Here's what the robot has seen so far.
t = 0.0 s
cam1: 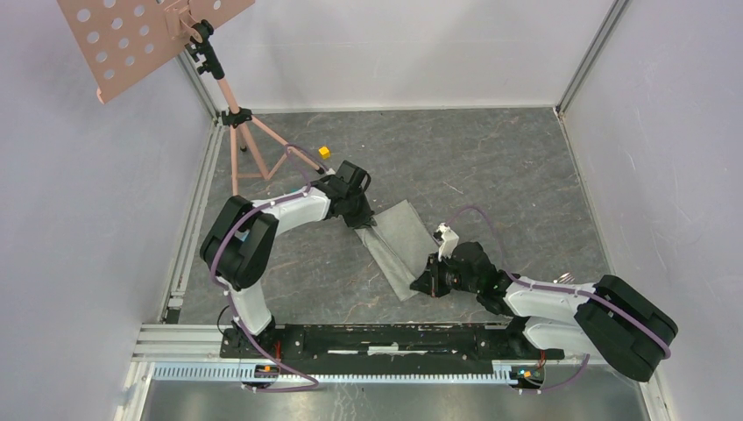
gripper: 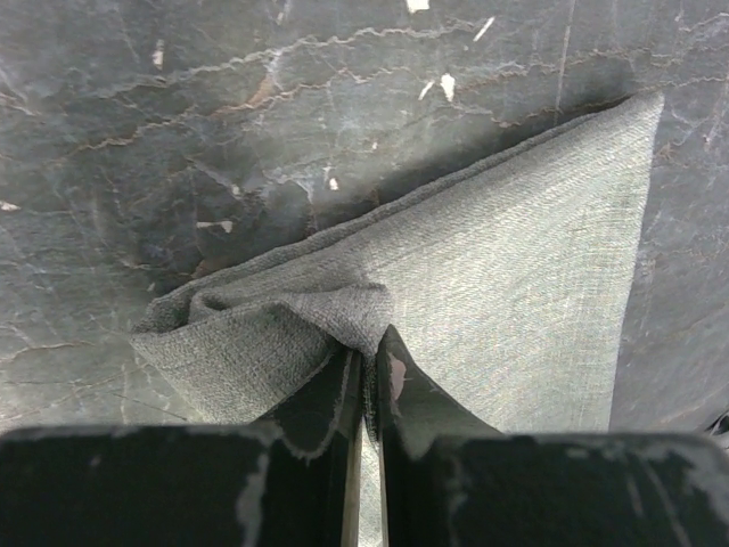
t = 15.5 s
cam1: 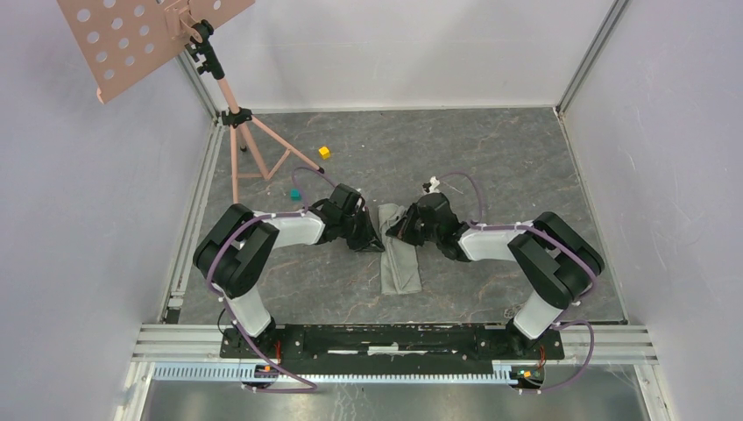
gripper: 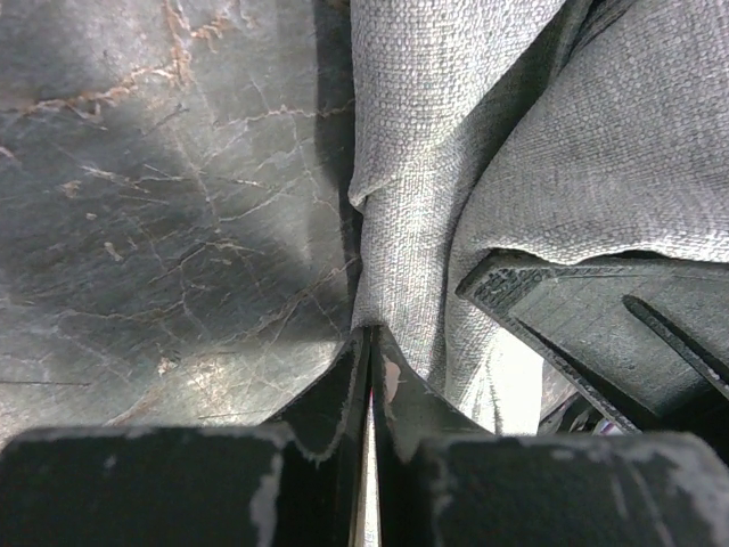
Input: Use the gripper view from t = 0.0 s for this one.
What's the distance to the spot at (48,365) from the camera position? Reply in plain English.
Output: Seen from the camera, the spot at (48,365) lies at a depth of 13.0 cm.
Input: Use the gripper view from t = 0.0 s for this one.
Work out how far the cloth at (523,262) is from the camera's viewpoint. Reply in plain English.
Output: The z-distance from the camera to the cloth at (523,262) is 18.1 cm.
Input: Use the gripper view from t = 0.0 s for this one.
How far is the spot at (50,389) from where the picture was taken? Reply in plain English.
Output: The spot at (50,389) is at a depth of 13.4 cm.
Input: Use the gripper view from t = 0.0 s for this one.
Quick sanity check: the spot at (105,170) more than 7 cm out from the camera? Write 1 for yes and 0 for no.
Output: 1
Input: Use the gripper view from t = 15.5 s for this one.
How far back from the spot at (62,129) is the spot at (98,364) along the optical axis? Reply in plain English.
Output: The distance from the camera to the spot at (98,364) minus the distance to the spot at (62,129) comes out to 2.5 cm.
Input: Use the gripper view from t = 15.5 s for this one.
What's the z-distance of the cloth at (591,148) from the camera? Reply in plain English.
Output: Seen from the camera, the cloth at (591,148) lies at a depth of 10.6 cm.
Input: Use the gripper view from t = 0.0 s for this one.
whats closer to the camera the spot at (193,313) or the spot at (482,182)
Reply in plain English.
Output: Between the spot at (193,313) and the spot at (482,182), the lens is nearest to the spot at (193,313).
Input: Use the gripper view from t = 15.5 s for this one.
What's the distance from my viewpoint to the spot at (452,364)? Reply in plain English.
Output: By my estimate, the spot at (452,364) is 13.8 cm from the camera.
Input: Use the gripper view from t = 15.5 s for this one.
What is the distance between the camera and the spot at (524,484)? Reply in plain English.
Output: The camera is separated from the spot at (524,484) by 3.1 cm.
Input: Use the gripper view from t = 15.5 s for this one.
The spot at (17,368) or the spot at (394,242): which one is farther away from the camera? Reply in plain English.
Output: Between the spot at (17,368) and the spot at (394,242), the object deeper in the scene is the spot at (394,242).
